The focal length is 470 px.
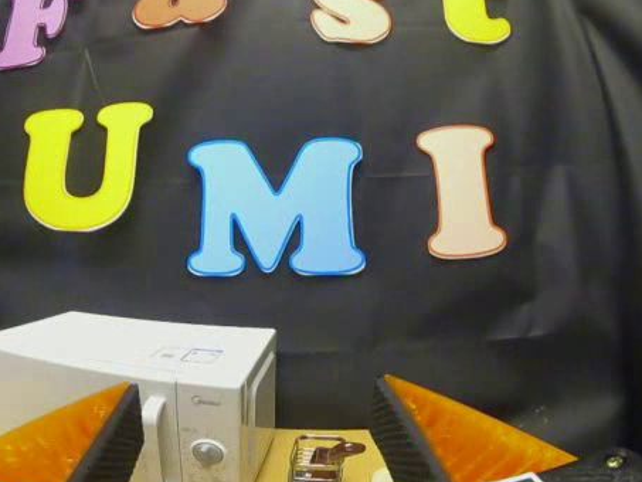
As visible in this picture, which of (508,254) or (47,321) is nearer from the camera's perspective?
(47,321)

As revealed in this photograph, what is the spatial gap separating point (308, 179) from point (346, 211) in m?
0.106

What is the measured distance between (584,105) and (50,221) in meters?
1.240

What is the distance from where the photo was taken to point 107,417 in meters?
0.119

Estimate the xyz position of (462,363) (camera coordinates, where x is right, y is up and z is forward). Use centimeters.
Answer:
(29.3, -28.4, 86.6)

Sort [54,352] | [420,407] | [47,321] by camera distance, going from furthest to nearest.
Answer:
[47,321] > [54,352] > [420,407]

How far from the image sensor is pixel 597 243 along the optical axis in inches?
33.31

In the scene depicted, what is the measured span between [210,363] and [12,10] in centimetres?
118.5

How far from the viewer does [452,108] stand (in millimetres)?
909

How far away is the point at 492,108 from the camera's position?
908 millimetres

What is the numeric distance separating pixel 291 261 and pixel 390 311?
0.226m

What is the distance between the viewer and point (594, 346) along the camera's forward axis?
82.7cm

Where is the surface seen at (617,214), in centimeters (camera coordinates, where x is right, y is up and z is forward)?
(65.0, 4.5, 83.6)

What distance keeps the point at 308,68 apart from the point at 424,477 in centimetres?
94.5

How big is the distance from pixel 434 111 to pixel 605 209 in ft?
1.488

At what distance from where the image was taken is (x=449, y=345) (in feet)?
2.859

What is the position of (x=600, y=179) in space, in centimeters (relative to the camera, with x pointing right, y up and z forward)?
(62.1, 13.3, 85.5)

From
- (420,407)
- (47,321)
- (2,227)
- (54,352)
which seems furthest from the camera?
(2,227)

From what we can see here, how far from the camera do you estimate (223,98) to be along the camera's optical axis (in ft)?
2.947

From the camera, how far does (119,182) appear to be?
874 mm

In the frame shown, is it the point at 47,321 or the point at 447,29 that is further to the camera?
the point at 447,29

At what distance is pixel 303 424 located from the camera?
86.1 cm
